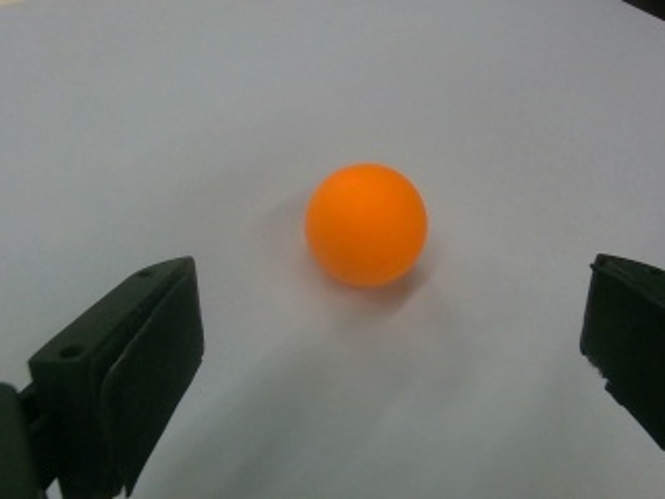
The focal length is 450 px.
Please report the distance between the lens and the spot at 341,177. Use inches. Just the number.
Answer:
5.3
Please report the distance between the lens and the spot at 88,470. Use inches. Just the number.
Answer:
2.5
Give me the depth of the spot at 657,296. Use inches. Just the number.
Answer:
2.4
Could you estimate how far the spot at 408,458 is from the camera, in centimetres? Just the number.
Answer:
12.3
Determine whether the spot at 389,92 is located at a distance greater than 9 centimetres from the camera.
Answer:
yes
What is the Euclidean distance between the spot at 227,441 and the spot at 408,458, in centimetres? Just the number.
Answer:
4.9
